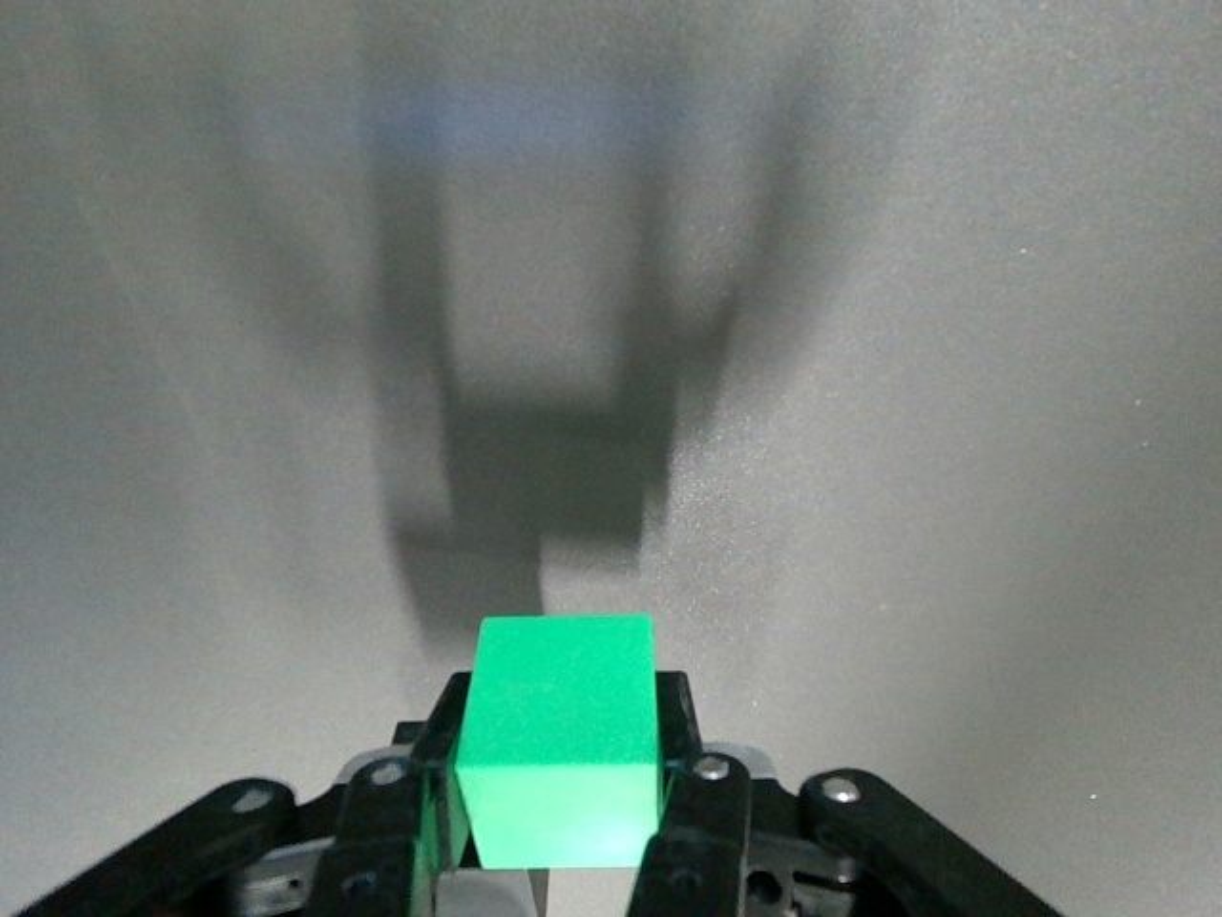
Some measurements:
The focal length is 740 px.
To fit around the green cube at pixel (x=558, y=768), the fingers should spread 3.4 cm.
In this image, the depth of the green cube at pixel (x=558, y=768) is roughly 12.3 cm.
